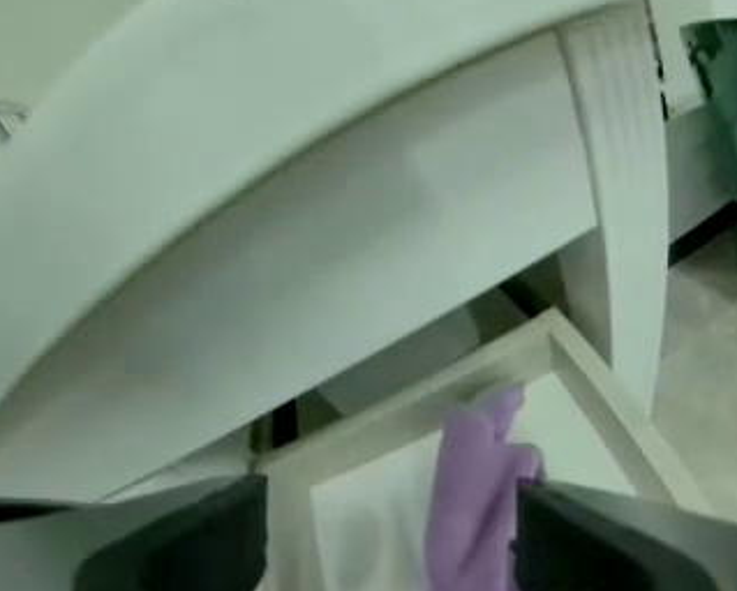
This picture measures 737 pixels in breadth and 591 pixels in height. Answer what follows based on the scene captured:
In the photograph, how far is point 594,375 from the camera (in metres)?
0.18

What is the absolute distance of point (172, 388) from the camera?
5.84 inches

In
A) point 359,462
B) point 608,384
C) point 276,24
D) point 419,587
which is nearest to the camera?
point 276,24

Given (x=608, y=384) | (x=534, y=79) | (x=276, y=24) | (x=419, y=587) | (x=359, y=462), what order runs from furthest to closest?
1. (x=359, y=462)
2. (x=419, y=587)
3. (x=608, y=384)
4. (x=534, y=79)
5. (x=276, y=24)

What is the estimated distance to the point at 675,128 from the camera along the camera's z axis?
1.877 feet

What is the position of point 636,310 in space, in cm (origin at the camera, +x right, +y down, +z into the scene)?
(16.3, 0.8, 17.9)

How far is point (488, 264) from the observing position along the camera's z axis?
0.484 ft

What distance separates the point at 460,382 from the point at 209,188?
19.8 cm

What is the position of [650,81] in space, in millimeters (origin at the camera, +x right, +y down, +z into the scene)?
(120, -93, 110)

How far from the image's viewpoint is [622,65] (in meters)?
0.10

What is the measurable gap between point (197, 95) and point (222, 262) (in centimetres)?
6.7

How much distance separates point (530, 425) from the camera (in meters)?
0.23

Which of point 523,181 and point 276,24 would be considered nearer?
point 276,24

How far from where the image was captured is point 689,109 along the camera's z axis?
554 mm

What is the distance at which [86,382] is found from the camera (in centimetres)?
13.5

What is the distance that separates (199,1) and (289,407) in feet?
1.22

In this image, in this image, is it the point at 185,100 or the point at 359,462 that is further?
the point at 359,462

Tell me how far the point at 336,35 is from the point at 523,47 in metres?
0.08

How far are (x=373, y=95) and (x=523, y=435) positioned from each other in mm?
239

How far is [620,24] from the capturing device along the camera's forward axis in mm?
96

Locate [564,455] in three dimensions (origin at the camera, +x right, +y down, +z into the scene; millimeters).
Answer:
(132, 109, 203)

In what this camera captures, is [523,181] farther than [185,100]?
Yes

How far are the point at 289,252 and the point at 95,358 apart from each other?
100mm
